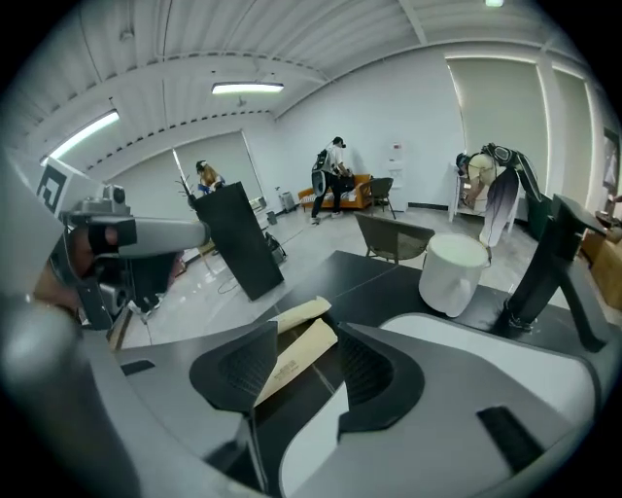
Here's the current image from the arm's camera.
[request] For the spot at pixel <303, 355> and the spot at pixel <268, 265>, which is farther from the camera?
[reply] The spot at pixel <268, 265> sits farther back.
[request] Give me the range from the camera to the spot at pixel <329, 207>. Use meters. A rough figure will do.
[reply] Its depth is about 3.2 metres.
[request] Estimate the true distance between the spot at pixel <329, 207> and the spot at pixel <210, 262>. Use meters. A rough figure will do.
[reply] Around 2.8 metres, point to point.
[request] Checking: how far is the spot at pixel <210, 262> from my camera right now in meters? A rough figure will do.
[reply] 2.6 metres.
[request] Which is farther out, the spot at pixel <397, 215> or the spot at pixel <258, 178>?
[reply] The spot at pixel <258, 178> is further away.
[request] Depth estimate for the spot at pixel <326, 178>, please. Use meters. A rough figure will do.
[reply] Approximately 2.3 metres.
